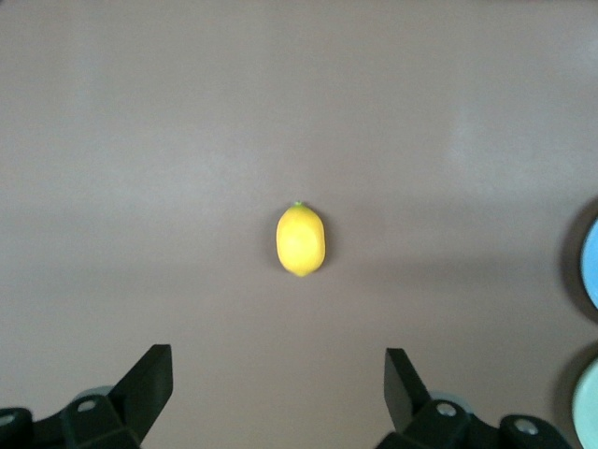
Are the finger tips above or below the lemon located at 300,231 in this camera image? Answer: Below.
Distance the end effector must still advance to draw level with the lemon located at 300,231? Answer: Approx. 11.1 inches.
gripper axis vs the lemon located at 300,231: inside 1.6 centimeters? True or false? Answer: False
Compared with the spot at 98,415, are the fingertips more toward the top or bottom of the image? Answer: Top.
